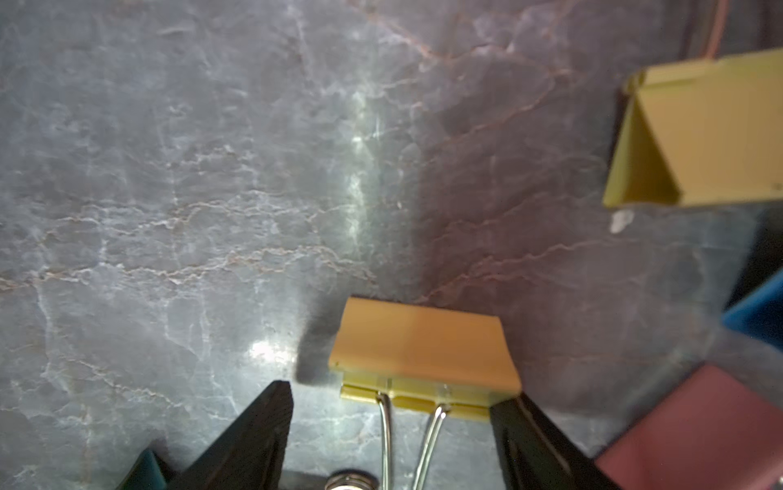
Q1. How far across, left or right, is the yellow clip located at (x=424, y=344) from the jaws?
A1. right: 0.011 metres

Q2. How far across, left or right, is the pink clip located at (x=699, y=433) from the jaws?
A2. right: 0.094 metres

